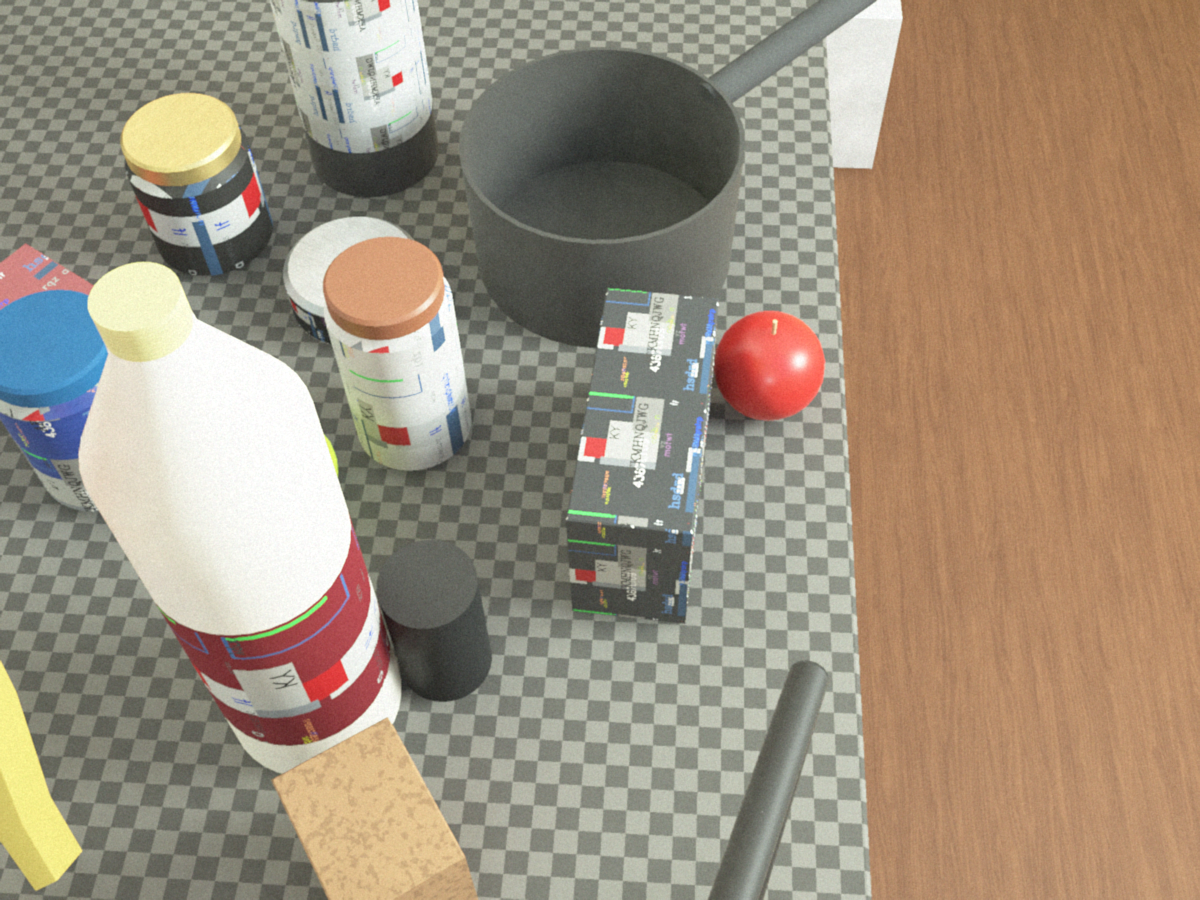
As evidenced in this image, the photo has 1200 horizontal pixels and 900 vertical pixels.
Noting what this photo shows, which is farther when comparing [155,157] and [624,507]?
[155,157]

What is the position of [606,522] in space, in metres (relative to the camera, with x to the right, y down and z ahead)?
(0.003, 0.035, 0.637)

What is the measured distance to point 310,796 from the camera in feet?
1.841

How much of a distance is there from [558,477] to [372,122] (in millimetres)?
268

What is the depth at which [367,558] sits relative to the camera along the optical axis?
73.7 cm

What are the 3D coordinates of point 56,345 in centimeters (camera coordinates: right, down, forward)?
(-27.9, -5.4, 68.2)

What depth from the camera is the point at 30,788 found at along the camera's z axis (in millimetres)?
442

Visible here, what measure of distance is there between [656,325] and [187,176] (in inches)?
11.87

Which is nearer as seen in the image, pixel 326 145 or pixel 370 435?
pixel 370 435

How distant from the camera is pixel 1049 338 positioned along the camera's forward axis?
187.1 centimetres

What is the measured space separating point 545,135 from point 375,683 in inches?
16.02

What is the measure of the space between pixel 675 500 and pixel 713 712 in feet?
0.387

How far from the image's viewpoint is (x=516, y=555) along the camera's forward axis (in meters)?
0.736

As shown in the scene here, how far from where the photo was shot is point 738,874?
13.19 inches

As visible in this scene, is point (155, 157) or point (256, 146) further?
point (256, 146)

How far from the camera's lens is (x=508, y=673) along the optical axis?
0.695m

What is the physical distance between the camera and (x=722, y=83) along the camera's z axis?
81.6cm
